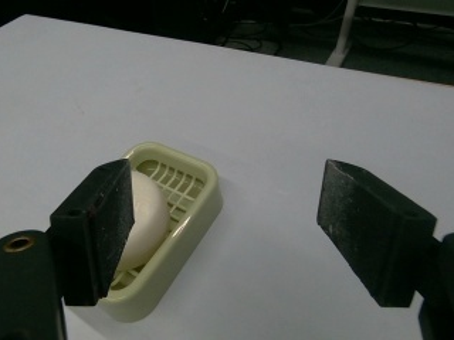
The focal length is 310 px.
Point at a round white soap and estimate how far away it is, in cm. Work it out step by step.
Pixel: (149, 227)
Endpoints: (140, 266), (153, 182)
Span in pixels = sqrt((153 - 140)**2 + (266 - 182)**2) = 85 px
Actual span ~ 5.5 cm
Depth = focal length * actual span / span in pixels = 310 * 5.5 / 85 = 20.1 cm
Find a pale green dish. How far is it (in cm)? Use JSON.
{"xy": [185, 177], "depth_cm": 25.0}
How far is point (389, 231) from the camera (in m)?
0.07
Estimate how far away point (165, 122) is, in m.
0.33
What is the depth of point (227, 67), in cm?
38.2
